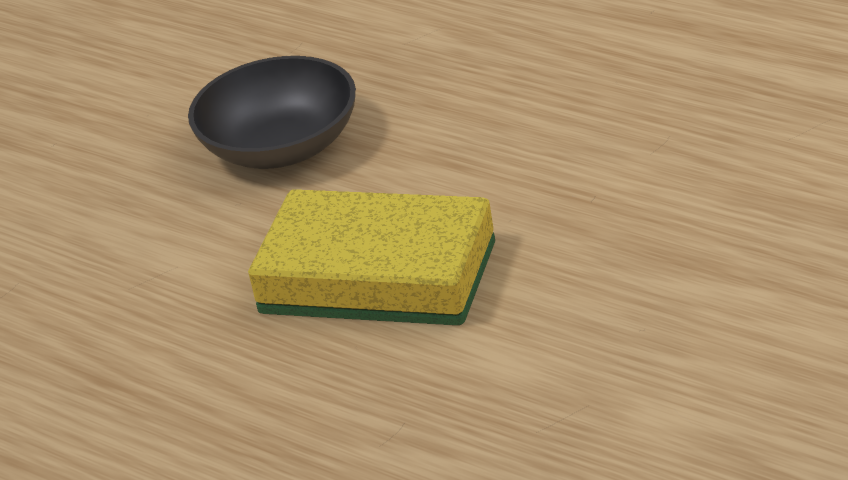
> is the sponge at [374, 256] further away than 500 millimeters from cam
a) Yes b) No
a)
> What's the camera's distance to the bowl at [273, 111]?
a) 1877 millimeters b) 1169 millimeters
b)
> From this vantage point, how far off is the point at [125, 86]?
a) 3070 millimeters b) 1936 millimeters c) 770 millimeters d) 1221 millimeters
d)
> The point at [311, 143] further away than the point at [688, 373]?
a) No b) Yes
b)
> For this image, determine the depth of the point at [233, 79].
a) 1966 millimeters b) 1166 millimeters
b)
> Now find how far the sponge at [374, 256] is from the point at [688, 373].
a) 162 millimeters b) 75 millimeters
a)
